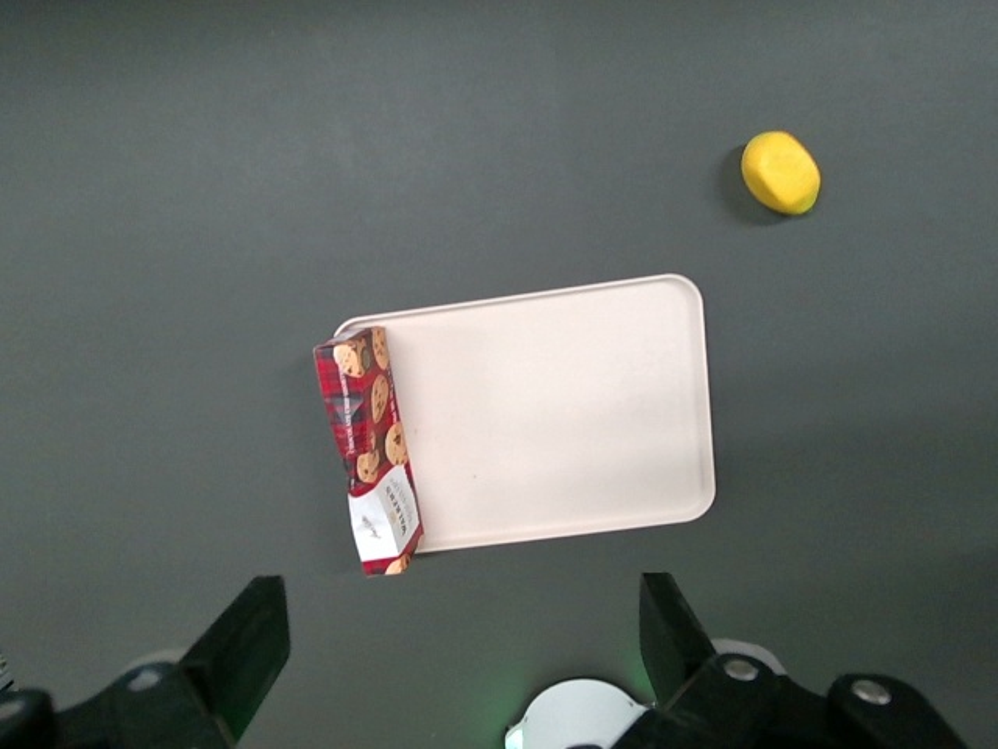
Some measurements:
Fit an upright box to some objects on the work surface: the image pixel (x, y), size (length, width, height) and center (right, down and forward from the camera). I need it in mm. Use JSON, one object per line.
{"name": "yellow lemon", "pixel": [777, 170], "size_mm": [81, 53, 35], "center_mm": [256, -182, 555]}

